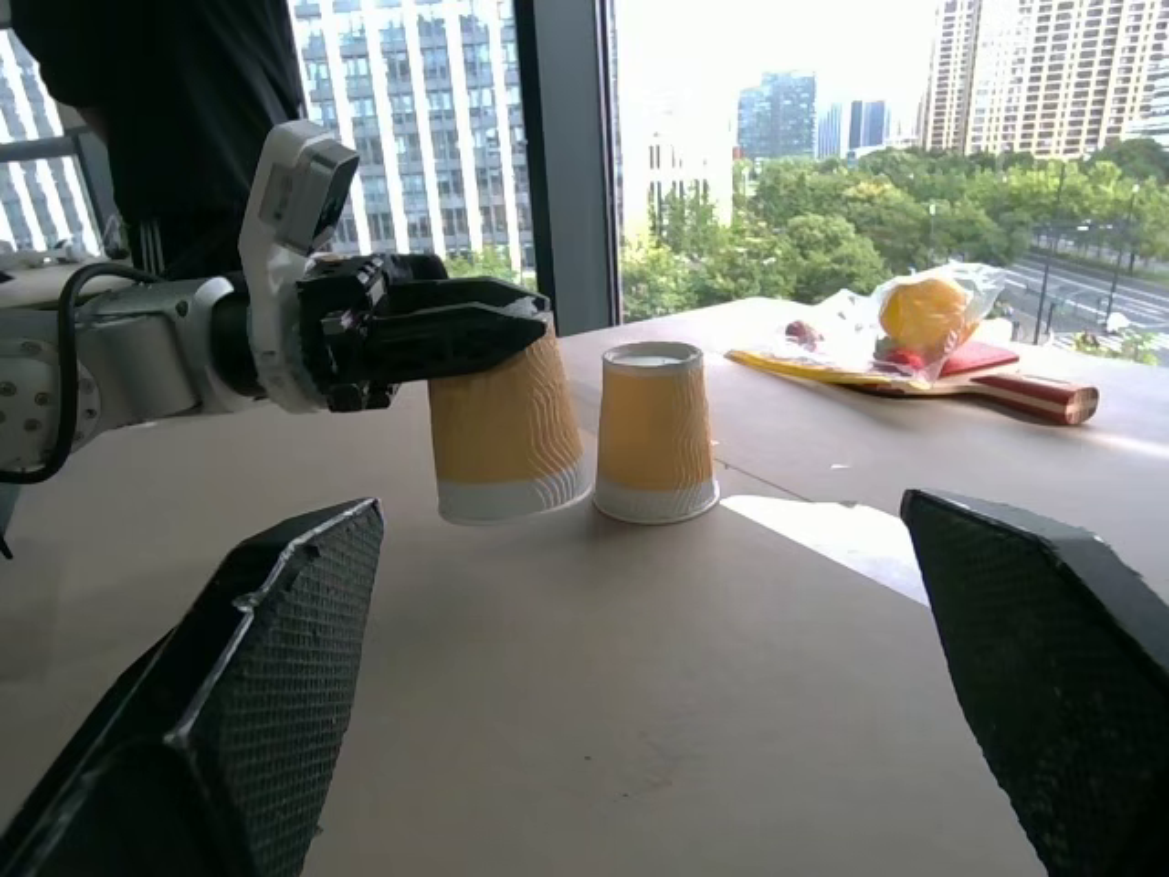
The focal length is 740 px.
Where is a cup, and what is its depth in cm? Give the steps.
Position in the image: (654, 461)
Edges: (600, 433), (709, 433)
Size in pixels = 709 − 600 = 109 px
True size ≈ 6.0 cm
Distance from the camera = focal length × true size ÷ size in pixels = 740 × 6.0 ÷ 109 = 40.7 cm
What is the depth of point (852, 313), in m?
0.656
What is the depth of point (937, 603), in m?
0.094
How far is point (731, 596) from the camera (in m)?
0.334
